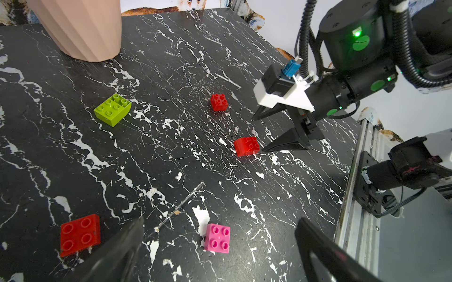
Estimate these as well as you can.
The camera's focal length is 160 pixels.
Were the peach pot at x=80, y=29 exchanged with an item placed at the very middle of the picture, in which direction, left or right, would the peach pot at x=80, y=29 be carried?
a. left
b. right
b.
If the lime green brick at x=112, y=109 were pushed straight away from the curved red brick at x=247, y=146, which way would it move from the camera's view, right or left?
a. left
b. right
a.
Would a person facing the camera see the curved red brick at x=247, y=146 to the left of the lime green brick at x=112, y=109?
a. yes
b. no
a.
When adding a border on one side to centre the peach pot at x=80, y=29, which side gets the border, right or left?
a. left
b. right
a.
